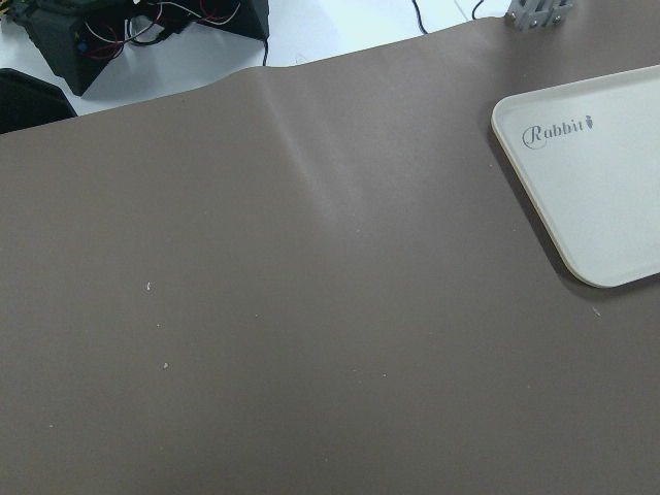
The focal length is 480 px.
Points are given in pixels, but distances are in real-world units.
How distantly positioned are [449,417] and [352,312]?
0.372ft

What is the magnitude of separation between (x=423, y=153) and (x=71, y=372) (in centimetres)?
37.3

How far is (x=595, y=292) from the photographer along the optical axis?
1.417 ft

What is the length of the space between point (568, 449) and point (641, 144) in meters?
0.328

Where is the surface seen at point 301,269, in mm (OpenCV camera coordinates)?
(-26, 17, 427)

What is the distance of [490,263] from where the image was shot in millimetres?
438

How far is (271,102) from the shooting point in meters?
0.502

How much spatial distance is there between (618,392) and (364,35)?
556 millimetres

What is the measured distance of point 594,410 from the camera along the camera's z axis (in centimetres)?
38.8

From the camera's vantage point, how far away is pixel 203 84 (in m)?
0.639

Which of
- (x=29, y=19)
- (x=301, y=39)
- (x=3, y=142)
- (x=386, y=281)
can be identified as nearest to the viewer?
(x=386, y=281)

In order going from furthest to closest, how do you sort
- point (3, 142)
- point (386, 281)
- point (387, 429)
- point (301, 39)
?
point (301, 39), point (3, 142), point (386, 281), point (387, 429)

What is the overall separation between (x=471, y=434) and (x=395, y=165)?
25.5 cm

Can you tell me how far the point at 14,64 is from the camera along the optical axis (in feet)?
2.085

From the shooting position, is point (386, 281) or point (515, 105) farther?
point (515, 105)

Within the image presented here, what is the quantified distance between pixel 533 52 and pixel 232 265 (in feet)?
1.383

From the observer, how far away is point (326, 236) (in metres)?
0.441

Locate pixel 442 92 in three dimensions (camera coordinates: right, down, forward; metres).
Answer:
(0.122, -0.172, 0.520)

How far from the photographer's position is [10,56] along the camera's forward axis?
641 mm

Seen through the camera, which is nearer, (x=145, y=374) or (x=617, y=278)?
(x=145, y=374)

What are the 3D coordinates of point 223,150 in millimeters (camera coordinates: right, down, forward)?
(-106, -99, 475)

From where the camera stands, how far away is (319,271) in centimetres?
42.7

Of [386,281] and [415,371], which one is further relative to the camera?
[386,281]
